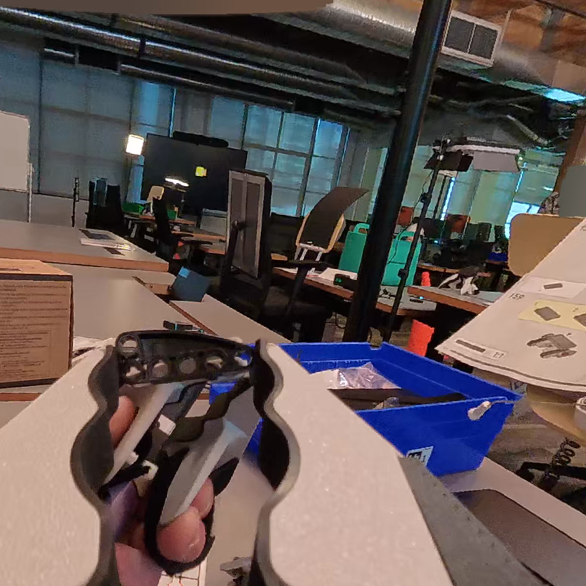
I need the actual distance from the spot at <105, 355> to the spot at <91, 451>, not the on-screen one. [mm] 33 millimetres
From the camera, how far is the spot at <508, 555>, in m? 0.077 metres
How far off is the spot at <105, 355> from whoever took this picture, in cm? 11.7 centimetres
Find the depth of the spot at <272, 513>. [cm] 7.7 centimetres
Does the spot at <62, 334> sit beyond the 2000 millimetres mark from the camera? No
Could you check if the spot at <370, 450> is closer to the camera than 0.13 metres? Yes
